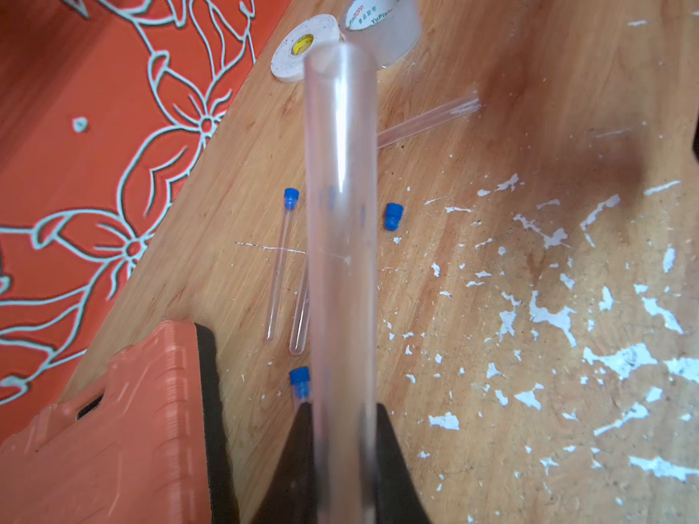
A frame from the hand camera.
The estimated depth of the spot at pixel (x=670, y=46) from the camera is 21.3 cm.
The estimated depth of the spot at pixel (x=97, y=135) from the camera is 40.7 cm.
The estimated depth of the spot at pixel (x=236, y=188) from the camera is 40.6 cm.
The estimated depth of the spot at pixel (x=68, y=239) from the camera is 41.0 cm.
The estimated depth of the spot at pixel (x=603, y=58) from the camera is 23.4 cm.
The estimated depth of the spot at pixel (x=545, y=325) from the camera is 19.1 cm.
